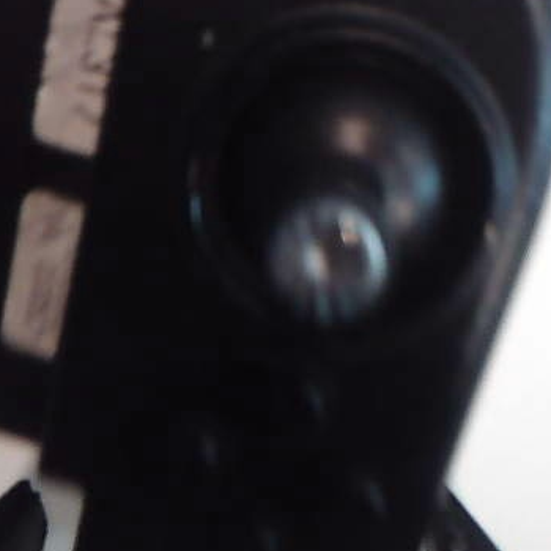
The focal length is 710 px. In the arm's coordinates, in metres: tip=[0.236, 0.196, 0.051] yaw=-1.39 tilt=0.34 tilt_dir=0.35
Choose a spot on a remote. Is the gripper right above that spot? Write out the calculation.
Remote: at (151, 92)
Spot straight below the gripper: (236, 510)
Gap right in the image ≈ -0.006 m
Gap up in the image ≈ 0.055 m
Image right, in the arm's axes = (cos(yaw), sin(yaw)) = (cos(-1.39), sin(-1.39)) = (0.180, -0.984)
Image up, in the arm's axes = (-sin(yaw), cos(yaw)) = (0.984, 0.180)
Move = gap right × image right + gap up × image up = -0.006 × (0.180, -0.984) + 0.055 × (0.984, 0.180) = (0.053, 0.016) m
Target = tip + move = (0.236, 0.196) + (0.053, 0.016) = (0.289, 0.212) m
Length of the move = √(0.053² + 0.016²) = 0.055 m
Lined up (within 0.02 m)? 0.055 ≥ 0.02, so no
